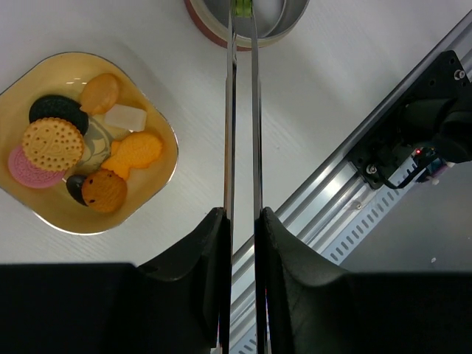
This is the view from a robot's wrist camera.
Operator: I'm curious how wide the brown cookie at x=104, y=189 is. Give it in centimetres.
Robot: 4.1 centimetres.
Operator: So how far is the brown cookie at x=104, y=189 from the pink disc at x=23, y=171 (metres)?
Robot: 0.068 metres.
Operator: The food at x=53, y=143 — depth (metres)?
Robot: 0.252 metres.
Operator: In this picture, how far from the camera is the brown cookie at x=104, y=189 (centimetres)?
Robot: 27.7 centimetres.
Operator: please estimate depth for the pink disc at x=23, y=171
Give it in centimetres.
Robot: 25.4 centimetres.
